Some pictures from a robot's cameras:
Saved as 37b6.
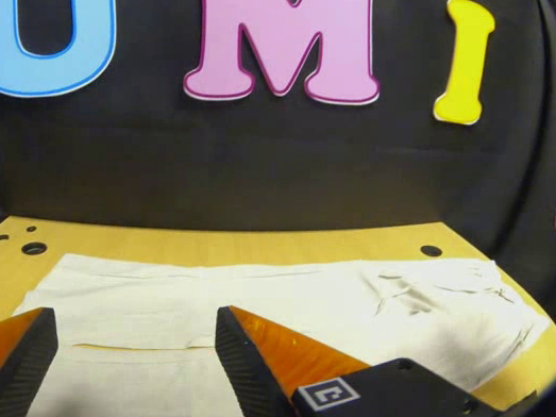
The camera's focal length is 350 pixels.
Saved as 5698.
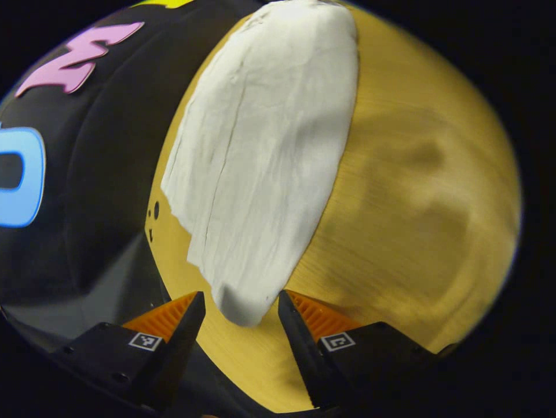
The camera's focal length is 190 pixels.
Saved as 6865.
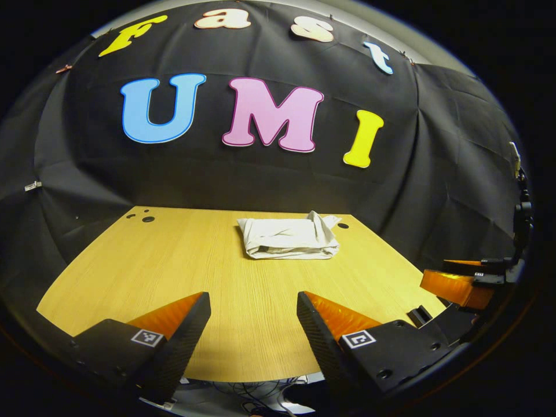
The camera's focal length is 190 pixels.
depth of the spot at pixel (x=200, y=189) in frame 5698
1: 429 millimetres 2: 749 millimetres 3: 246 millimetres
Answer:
3: 246 millimetres
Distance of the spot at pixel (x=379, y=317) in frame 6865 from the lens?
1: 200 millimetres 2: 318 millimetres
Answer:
2: 318 millimetres
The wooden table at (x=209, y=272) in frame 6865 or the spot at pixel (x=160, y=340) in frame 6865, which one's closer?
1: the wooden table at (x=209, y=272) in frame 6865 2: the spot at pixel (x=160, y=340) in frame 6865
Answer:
2: the spot at pixel (x=160, y=340) in frame 6865
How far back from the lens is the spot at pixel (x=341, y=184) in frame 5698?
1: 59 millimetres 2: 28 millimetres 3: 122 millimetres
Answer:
3: 122 millimetres
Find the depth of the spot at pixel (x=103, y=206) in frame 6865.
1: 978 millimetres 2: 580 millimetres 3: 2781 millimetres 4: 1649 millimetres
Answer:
2: 580 millimetres
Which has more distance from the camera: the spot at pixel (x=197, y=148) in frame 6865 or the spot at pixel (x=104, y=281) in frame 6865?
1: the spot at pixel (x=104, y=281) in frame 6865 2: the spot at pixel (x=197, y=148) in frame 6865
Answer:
2: the spot at pixel (x=197, y=148) in frame 6865
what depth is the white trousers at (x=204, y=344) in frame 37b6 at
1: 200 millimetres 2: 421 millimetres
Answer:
2: 421 millimetres
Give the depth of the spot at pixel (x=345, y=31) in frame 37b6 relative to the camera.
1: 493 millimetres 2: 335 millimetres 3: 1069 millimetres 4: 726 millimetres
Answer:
1: 493 millimetres
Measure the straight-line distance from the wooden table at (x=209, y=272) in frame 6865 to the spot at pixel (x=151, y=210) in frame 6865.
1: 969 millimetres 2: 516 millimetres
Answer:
2: 516 millimetres
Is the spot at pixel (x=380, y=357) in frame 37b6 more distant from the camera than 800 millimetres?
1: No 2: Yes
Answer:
1: No
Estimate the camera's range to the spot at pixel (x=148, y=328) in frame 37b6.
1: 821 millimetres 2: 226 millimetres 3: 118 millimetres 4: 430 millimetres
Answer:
4: 430 millimetres
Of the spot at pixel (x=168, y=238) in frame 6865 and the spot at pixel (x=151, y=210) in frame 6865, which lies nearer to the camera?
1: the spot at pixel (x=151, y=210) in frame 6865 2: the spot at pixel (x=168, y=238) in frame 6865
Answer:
2: the spot at pixel (x=168, y=238) in frame 6865
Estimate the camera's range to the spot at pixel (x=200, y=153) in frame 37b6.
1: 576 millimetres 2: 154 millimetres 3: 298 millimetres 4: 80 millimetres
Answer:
1: 576 millimetres
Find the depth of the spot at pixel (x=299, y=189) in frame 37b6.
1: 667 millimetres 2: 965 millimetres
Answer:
1: 667 millimetres
